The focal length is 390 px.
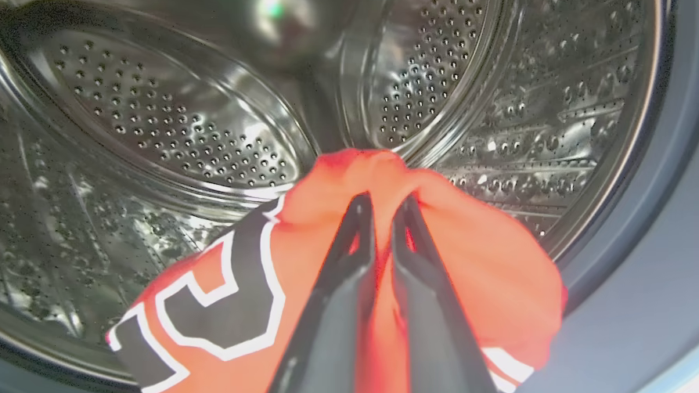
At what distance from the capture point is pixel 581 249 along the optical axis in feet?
0.770

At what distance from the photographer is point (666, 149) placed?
0.563 feet

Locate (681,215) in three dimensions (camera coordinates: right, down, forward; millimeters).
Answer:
(159, 10, 168)

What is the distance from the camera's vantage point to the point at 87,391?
0.644 ft

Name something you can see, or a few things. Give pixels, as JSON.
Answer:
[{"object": "perforated steel drum", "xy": [167, 113]}]

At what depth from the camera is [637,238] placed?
19.6 centimetres

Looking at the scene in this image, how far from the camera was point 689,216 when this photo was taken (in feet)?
0.535

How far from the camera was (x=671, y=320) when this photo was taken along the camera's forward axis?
0.173 m

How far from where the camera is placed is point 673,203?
6.76 inches

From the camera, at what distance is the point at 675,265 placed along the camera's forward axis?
0.173 m
